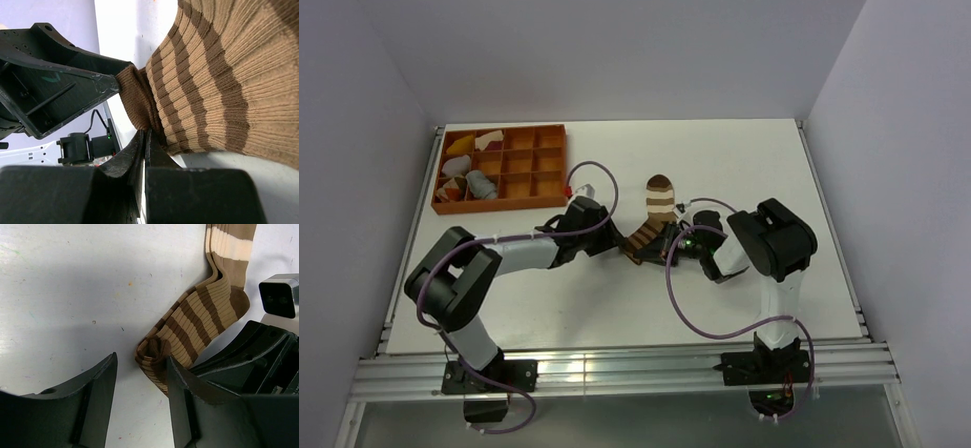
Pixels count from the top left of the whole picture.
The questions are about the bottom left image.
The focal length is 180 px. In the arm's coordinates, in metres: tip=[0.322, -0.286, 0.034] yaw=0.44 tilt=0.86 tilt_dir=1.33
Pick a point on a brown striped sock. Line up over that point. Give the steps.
Brown striped sock: pixel (197, 317)
Going straight down, the gripper lands at: (127, 351)
Offset right in the picture ≈ 0.077 m
Offset up in the picture ≈ 0.027 m
Picture right, in the arm's axes = (cos(yaw), sin(yaw)) = (cos(0.44), sin(0.44)) = (0.905, 0.426)
Picture up, in the arm's axes = (-sin(yaw), cos(yaw)) = (-0.426, 0.905)
Move = offset right × picture right + offset up × picture up = 0.077 × (0.905, 0.426) + 0.027 × (-0.426, 0.905) = (0.058, 0.057) m
New position = tip + move = (0.322, -0.286) + (0.058, 0.057) = (0.380, -0.229) m
Length of the move = √(0.058² + 0.057²) = 0.081 m
Already lined up (within 0.02 m)? 0.081 ≥ 0.02, so no
